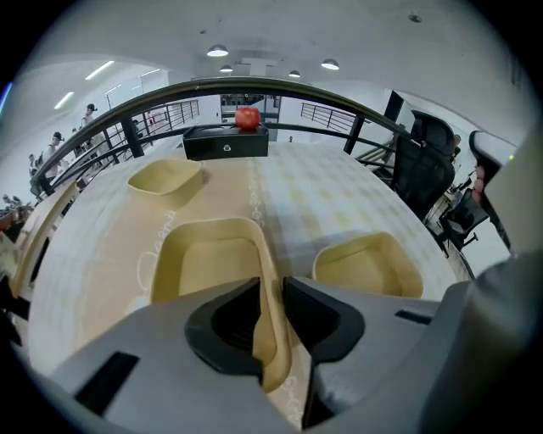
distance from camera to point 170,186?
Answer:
9.8 in
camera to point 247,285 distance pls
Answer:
3.4 in
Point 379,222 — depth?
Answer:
9.5 in
